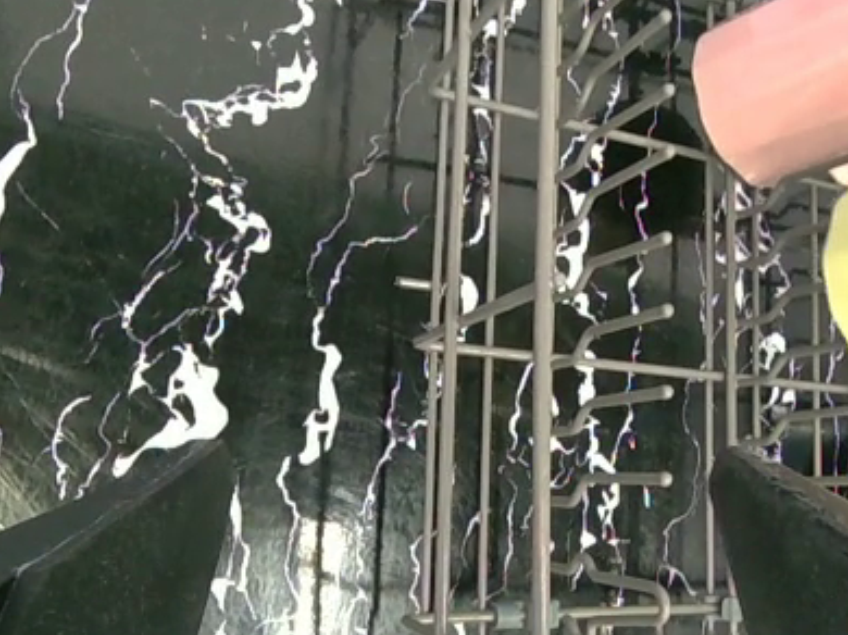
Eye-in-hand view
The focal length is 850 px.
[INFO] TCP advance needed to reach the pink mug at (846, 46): 0.24 meters
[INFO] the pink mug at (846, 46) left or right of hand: right
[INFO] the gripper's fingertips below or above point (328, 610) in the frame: above
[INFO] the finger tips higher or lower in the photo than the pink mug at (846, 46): lower
